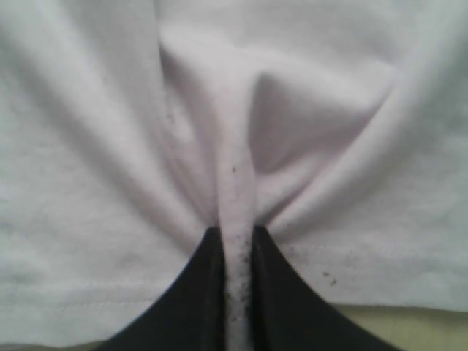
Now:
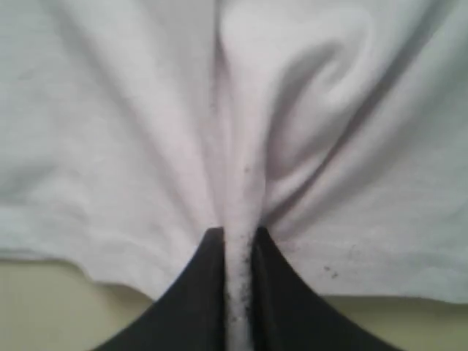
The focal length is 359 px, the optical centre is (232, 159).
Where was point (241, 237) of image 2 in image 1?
moved
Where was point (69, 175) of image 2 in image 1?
out of view
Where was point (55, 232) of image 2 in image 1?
out of view
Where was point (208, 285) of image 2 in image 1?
on the gripper
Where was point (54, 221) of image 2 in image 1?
out of view
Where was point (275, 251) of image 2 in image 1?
on the gripper
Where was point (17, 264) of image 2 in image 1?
out of view
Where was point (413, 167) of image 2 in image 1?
hidden
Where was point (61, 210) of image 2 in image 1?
out of view
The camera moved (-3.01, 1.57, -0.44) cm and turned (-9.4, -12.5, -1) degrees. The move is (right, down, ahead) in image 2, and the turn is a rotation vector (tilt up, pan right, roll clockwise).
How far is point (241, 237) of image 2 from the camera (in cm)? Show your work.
In image 1: it moved, so can't triangulate
Estimated depth ≈ 10.5 cm
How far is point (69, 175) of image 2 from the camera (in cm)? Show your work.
In image 1: out of view, so can't triangulate
Estimated depth ≈ 15.2 cm
